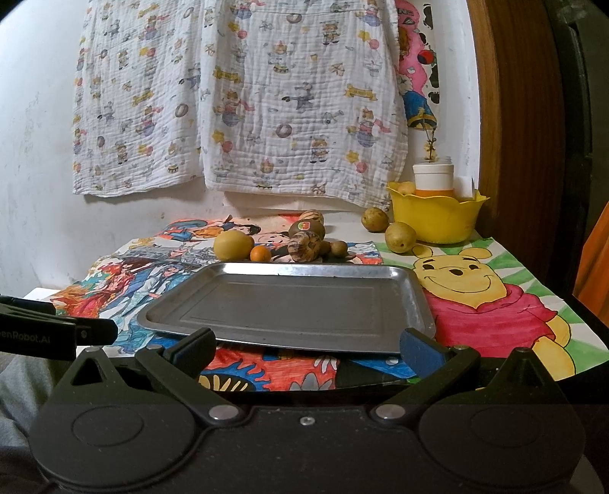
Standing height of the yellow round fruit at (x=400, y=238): 47 mm.
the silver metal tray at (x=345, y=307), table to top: 27 mm.
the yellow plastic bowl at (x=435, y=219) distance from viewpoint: 465 mm.
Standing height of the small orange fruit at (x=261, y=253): 23 mm.
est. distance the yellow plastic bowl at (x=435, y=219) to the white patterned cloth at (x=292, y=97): 400 mm.
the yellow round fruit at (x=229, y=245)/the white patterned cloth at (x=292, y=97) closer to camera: The yellow round fruit.
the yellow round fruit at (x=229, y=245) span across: 66 mm.
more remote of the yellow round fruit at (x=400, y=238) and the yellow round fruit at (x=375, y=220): The yellow round fruit at (x=375, y=220).
